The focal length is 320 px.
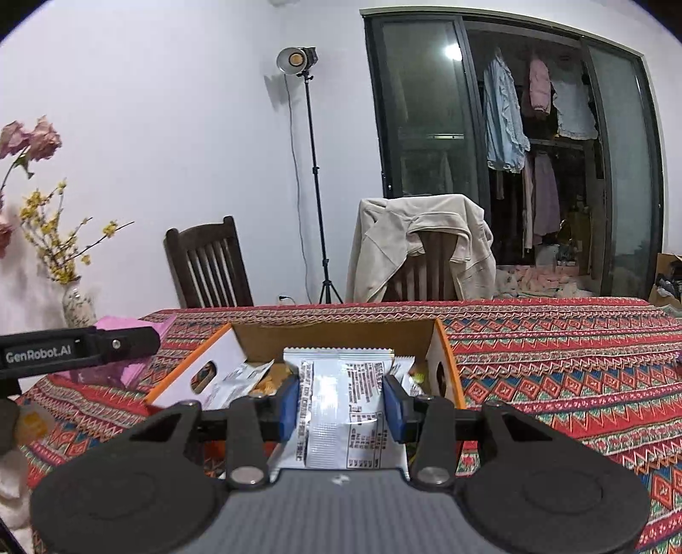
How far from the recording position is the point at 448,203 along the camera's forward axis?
111.2cm

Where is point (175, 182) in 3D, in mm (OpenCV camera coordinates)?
(-562, -425, 907)

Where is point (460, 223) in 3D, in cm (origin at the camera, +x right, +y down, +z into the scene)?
(44.2, -31.5, 109.5)

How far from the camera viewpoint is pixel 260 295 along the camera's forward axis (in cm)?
150.5

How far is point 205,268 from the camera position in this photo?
3.435 ft

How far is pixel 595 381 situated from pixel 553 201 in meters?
3.234

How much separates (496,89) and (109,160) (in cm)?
260.0

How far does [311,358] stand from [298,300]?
5.776 feet

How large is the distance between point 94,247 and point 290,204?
1292 millimetres

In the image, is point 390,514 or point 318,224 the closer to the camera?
point 390,514

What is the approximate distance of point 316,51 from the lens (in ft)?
4.941

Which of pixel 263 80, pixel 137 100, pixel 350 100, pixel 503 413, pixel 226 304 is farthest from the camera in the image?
pixel 350 100

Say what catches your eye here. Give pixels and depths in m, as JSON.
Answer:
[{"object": "red patterned cloth", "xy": [553, 362], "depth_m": 0.401}, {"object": "silver-white snack packet", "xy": [345, 396], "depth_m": 0.130}]

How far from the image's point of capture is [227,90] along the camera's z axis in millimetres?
1127

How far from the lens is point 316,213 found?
1837 mm

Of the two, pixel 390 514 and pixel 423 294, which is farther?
pixel 423 294

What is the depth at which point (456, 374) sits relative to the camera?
29.7 centimetres

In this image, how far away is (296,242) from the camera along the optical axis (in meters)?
1.867
